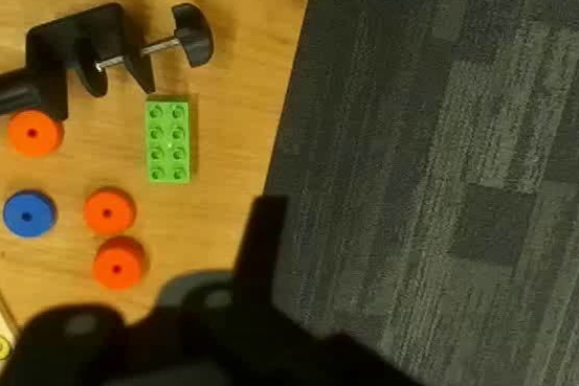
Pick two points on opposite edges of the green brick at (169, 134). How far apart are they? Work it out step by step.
True span ≈ 6.8 cm
Edge pixels: (169, 96), (169, 183)
Span in pixels = 183 - 96 = 87 px
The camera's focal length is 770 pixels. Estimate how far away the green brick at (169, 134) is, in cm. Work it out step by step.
Depth = focal length * true span / span in pixels = 770 * 6.8 / 87 = 60.2 cm
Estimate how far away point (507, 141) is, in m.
1.532
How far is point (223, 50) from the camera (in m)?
0.571
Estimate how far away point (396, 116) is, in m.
1.495
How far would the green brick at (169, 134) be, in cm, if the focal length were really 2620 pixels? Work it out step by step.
Depth = focal length * true span / span in pixels = 2620 * 6.8 / 87 = 204.8 cm
